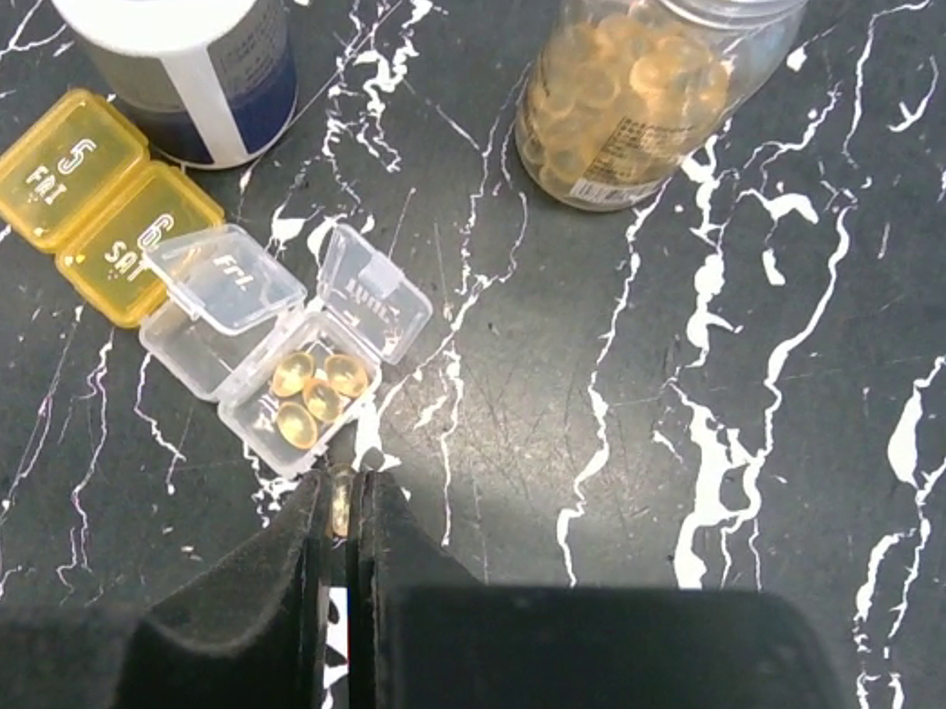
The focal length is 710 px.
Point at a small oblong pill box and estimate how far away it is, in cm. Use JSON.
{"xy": [51, 181], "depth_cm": 18.7}
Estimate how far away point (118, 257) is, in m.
0.185
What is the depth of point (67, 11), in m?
0.149
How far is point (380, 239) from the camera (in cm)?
21.2
